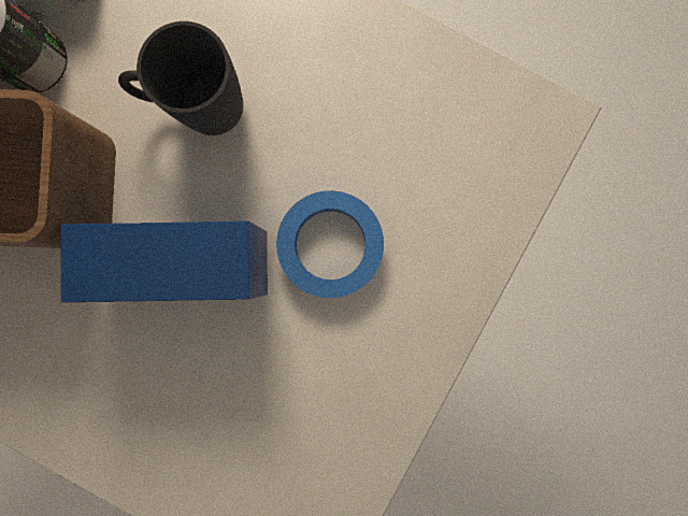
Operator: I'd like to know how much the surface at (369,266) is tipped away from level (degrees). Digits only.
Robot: 0
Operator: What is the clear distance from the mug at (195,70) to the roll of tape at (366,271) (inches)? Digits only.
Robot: 4.3
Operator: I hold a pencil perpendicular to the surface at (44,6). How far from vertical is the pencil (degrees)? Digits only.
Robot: 90
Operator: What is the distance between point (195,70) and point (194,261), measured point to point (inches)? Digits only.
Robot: 9.0
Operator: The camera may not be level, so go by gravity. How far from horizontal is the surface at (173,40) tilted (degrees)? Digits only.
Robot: 88
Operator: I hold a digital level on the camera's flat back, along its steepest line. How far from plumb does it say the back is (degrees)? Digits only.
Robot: 88
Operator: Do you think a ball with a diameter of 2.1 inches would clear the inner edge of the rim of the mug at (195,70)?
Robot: Yes.
